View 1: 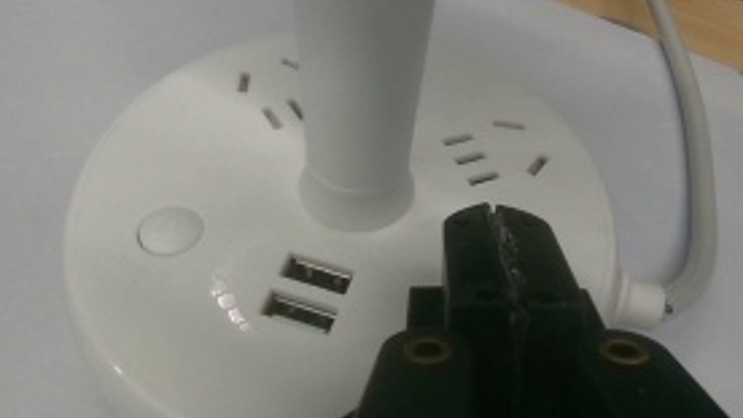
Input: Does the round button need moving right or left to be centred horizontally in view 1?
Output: right
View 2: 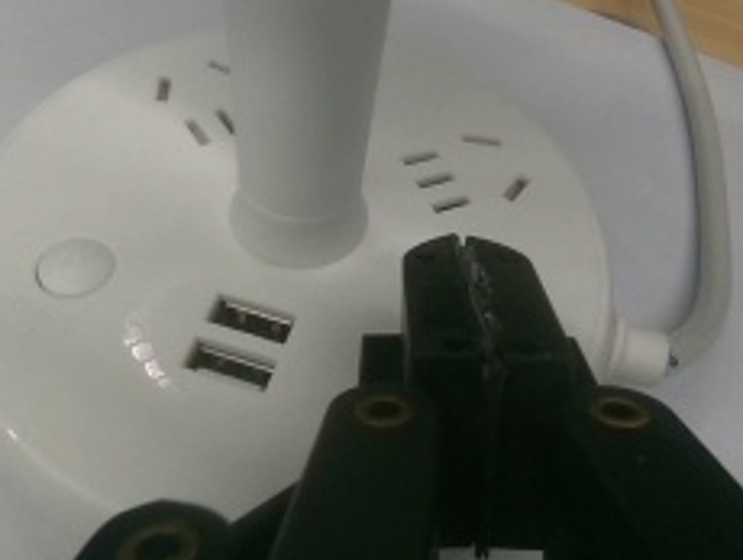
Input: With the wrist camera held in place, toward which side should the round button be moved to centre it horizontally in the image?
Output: right
